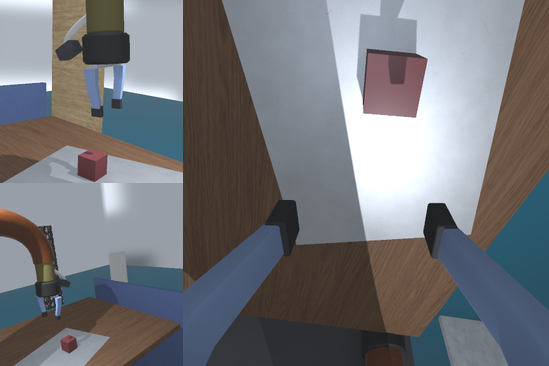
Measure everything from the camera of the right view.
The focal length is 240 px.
How far does the cube at (x=392, y=83) lie from the point of view of this shot? Reply in plain English.

From the look of it, the cube at (x=392, y=83) is 188 mm from the camera.

What is the Euclidean distance between the cube at (x=392, y=83) and pixel (x=295, y=126)? Reply in plain English.

The actual distance between the cube at (x=392, y=83) and pixel (x=295, y=126) is close to 114 mm.

the depth at pixel (x=297, y=313)? Reply in plain English.

Pixel (x=297, y=313) has a depth from the camera of 438 mm.

Which sits closer to the camera, pixel (x=399, y=272) or pixel (x=546, y=113), in this frame? Reply in plain English.

Between pixel (x=399, y=272) and pixel (x=546, y=113), the lens is nearest to pixel (x=546, y=113).

